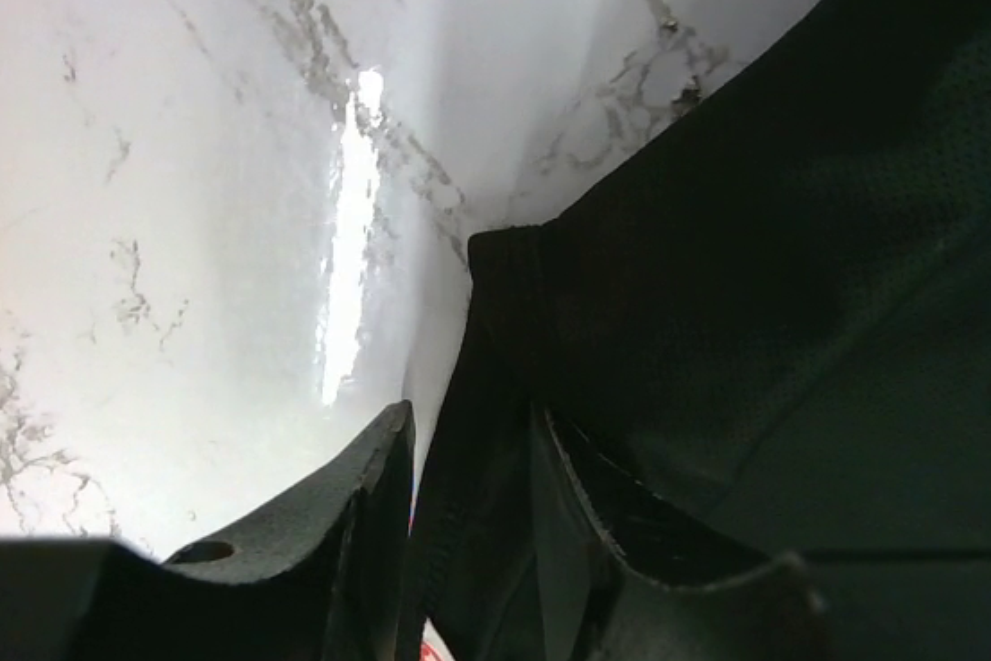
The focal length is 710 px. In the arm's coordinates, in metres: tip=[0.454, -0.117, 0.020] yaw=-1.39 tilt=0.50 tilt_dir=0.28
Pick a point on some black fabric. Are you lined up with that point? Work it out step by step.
Black fabric: pixel (778, 328)
Where the gripper would land: (469, 408)
Gap right in the image ≈ 0.060 m
Gap up in the image ≈ 0.024 m
Image right, in the arm's axes = (cos(yaw), sin(yaw)) = (cos(-1.39), sin(-1.39)) = (0.180, -0.984)
Image up, in the arm's axes = (-sin(yaw), cos(yaw)) = (0.984, 0.180)
Move = gap right · image right + gap up · image up = 0.060 · (0.180, -0.984) + 0.024 · (0.984, 0.180) = (0.034, -0.055) m
Target = tip + move = (0.454, -0.117) + (0.034, -0.055) = (0.488, -0.172) m
Distance to move = √(0.034² + (-0.055)²) = 0.065 m
Lined up (within 0.02 m)? 0.065 ≥ 0.02, so no
